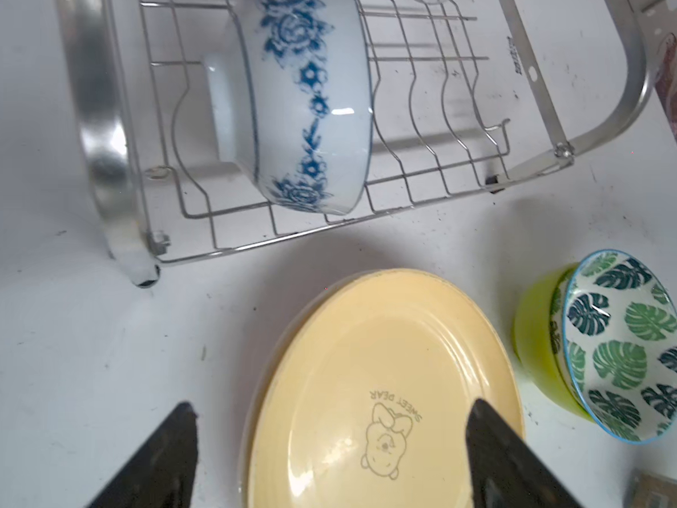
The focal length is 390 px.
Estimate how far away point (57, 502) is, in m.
0.19
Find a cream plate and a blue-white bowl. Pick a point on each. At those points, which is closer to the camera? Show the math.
Cream plate: pixel (391, 361), depth: about 26.4 cm
Blue-white bowl: pixel (288, 67), depth: about 14.5 cm
Compare the depths: 14.5 < 26.4
Answer: blue-white bowl
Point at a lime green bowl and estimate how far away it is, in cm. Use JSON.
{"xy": [532, 345], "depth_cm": 30.0}
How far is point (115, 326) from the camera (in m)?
0.22
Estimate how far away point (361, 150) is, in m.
0.16
